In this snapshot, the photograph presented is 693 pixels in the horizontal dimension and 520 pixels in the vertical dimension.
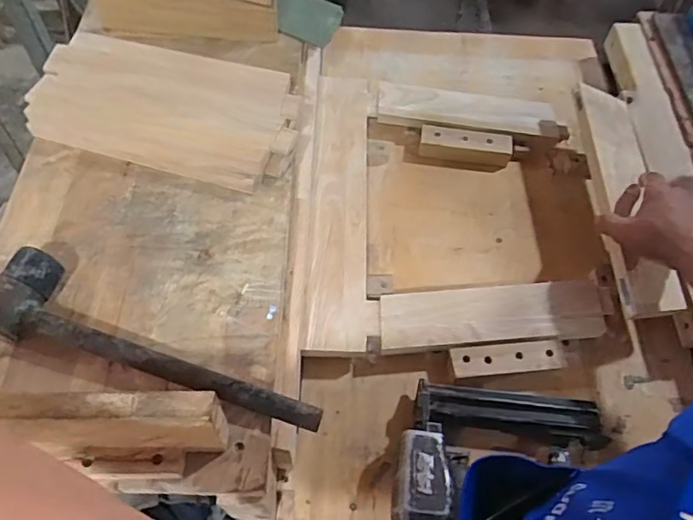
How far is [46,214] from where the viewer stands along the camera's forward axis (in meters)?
0.605

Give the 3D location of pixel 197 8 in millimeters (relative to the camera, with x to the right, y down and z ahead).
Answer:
(-192, -324, 719)

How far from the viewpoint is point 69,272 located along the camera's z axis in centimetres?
56.7

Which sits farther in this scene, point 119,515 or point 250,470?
point 250,470

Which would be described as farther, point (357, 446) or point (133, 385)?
point (357, 446)

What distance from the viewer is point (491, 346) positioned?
671mm

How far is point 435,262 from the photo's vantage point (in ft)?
2.542

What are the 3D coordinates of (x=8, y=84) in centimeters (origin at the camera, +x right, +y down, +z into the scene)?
(-128.7, -66.7, 212.5)

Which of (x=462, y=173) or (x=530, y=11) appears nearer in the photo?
(x=462, y=173)

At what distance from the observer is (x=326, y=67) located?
95.0cm

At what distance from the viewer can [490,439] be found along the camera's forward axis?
25.37 inches

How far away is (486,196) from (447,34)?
355 millimetres

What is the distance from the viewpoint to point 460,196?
0.840m

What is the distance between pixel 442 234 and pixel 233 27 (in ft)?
1.318

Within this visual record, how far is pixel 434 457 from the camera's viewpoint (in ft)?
1.905

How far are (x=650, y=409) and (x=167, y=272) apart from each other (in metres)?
0.581

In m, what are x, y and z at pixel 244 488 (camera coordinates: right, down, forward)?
(-0.086, 0.194, 0.475)

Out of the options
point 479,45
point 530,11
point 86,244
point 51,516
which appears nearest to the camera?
point 51,516

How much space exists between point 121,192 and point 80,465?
29.7 centimetres

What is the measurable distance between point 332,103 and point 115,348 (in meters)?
0.528

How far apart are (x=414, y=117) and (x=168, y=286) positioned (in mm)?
485

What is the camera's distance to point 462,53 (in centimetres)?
98.0

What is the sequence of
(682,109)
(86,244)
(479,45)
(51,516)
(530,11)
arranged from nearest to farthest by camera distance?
(51,516), (86,244), (682,109), (479,45), (530,11)
